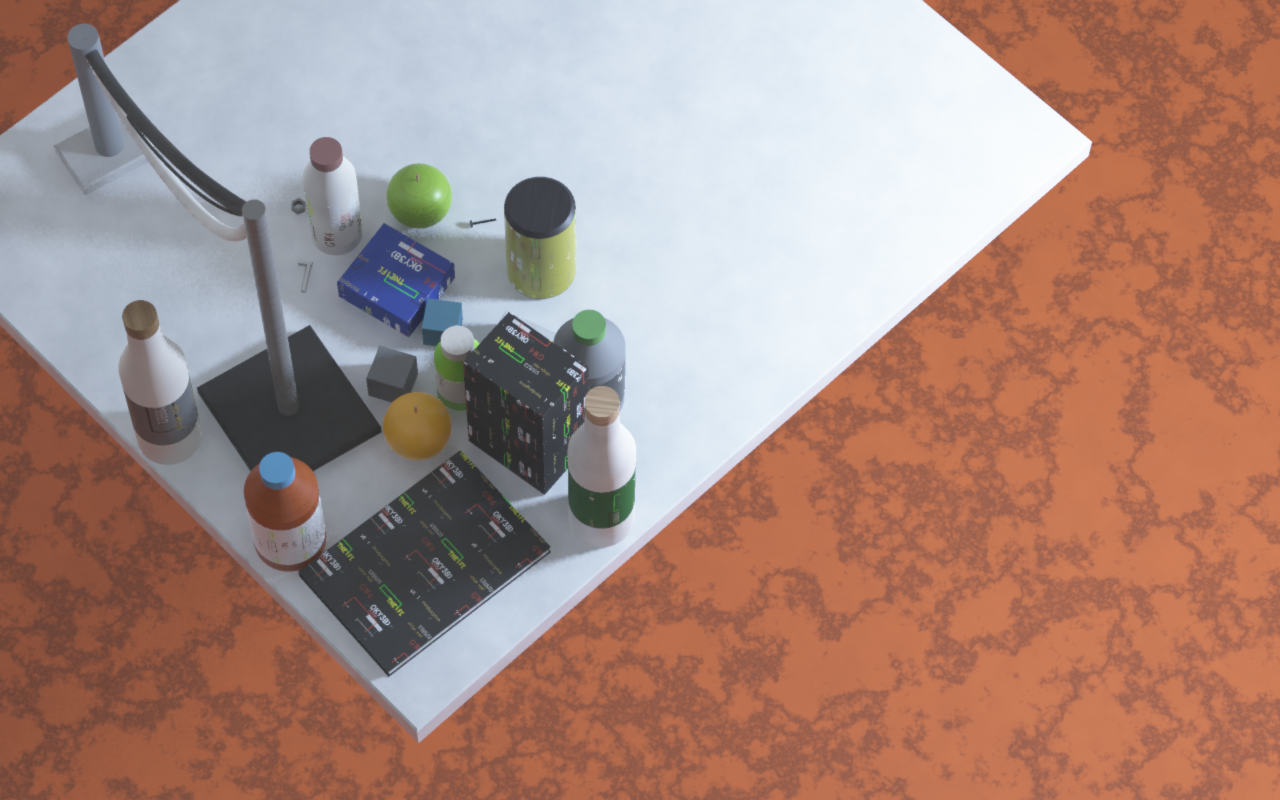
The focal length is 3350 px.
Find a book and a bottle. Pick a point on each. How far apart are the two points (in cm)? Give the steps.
Book: at (424, 562), depth ≈ 301.8 cm
Bottle: at (157, 389), depth ≈ 294.5 cm
Gap across the image ≈ 27.8 cm
Depth gap = 301.8 − 294.5 = 7.3 cm
Distance = √(gap across the image² + depth gap²) = √(27.8² + 7.3²) = 28.7 cm
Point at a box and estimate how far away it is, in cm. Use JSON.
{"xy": [524, 401], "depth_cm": 293.0}
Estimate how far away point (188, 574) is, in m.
3.815
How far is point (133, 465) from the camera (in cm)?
387.7
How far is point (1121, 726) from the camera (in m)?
3.744
